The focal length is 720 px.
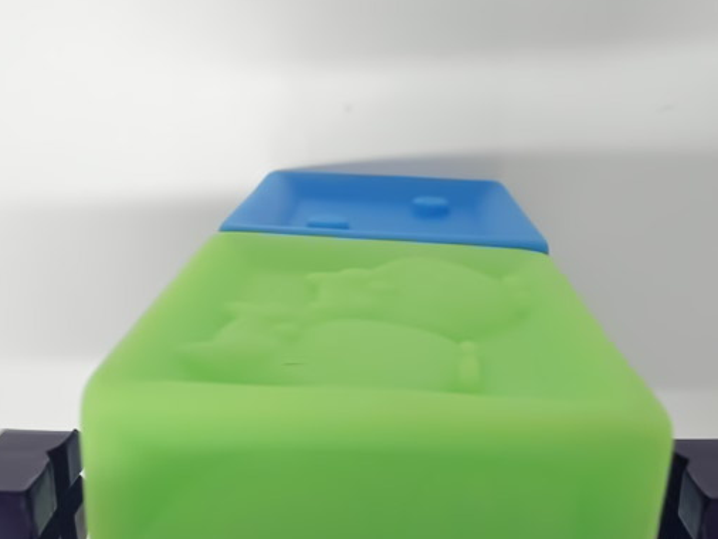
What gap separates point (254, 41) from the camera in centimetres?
15.6

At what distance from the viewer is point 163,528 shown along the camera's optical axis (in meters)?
0.071

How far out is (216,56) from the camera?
0.517 ft

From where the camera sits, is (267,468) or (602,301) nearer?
(267,468)

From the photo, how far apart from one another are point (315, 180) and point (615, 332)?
8.1 centimetres

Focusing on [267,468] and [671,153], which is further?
[671,153]

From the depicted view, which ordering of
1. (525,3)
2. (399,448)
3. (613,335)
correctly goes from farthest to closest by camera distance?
1. (613,335)
2. (525,3)
3. (399,448)

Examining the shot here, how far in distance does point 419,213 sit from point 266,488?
0.272 feet

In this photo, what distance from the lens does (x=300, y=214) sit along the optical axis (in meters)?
0.134

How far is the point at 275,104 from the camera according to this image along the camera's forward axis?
160mm

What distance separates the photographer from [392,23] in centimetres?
15.4

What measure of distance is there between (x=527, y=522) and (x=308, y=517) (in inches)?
0.84

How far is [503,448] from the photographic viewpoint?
6.8cm

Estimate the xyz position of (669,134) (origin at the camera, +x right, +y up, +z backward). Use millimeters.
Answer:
(69, 30, -159)

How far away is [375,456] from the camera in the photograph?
0.223 feet

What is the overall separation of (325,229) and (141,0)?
76 mm

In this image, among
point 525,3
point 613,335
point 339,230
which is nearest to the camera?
point 339,230

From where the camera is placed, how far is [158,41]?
15.7 centimetres

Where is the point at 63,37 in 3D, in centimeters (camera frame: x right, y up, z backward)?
(-6.4, 5.0, -15.8)

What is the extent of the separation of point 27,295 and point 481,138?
0.373ft

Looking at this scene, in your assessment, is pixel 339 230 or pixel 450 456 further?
pixel 339 230

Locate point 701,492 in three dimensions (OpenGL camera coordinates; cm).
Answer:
(4.3, -2.8, -9.0)
